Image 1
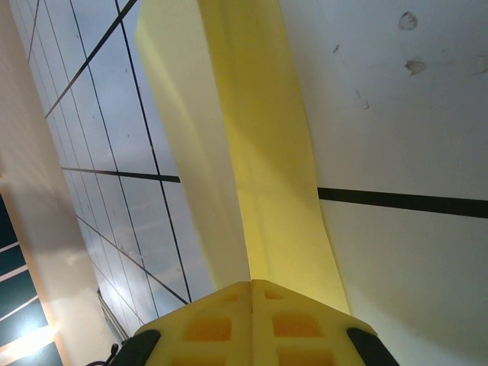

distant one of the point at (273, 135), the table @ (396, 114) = The point at (273, 135)
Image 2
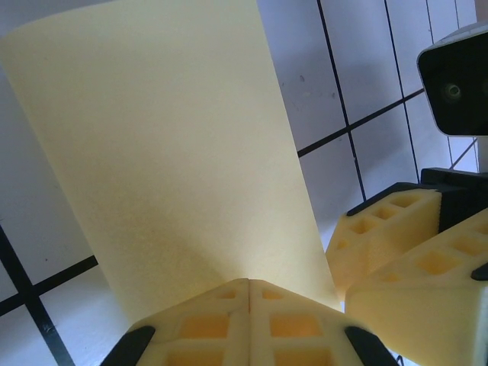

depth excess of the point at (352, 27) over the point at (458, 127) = 3 inches
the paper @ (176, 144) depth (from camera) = 5 inches
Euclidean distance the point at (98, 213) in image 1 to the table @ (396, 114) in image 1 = 17 inches
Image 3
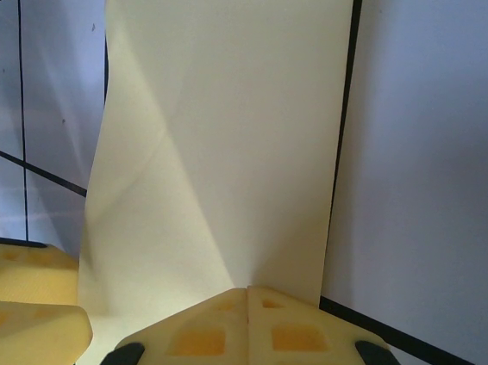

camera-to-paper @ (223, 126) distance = 4 inches
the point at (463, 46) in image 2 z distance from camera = 5 inches
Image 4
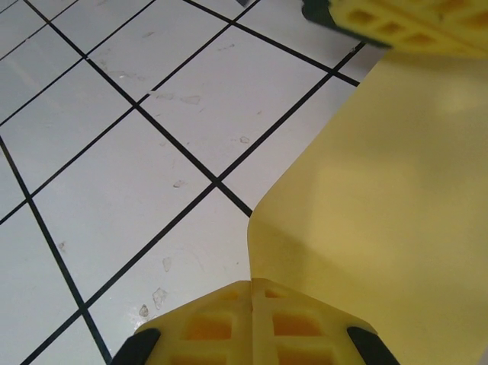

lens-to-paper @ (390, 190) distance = 5 inches
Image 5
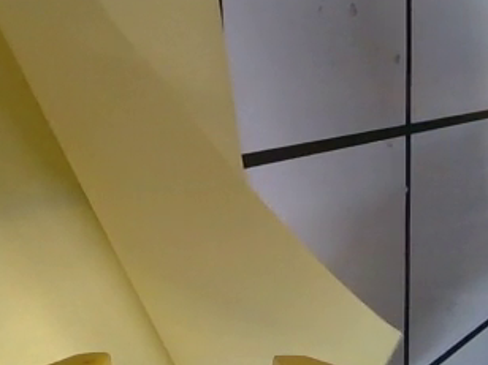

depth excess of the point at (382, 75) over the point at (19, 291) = 4 inches
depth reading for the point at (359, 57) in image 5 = 8 inches
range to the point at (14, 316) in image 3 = 4 inches
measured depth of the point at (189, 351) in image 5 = 6 inches
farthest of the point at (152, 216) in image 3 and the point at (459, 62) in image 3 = The point at (152, 216) in image 3
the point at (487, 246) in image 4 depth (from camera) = 5 inches
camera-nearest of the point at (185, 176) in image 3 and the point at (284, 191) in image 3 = The point at (284, 191) in image 3
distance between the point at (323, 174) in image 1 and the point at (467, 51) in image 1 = 2 inches
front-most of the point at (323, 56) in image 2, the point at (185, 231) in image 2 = The point at (185, 231) in image 2
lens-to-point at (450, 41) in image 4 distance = 4 inches
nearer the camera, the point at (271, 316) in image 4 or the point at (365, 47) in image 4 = The point at (271, 316) in image 4
